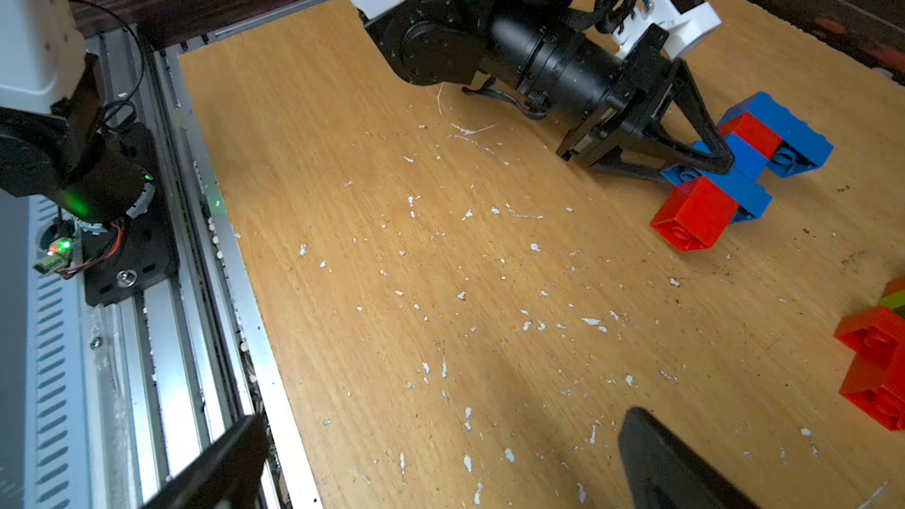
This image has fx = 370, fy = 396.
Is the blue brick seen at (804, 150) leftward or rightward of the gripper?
right
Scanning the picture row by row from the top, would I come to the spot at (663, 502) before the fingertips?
no
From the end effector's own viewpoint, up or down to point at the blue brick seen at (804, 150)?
up
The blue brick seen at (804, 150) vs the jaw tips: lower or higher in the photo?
higher
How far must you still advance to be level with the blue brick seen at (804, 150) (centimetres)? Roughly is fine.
20 cm
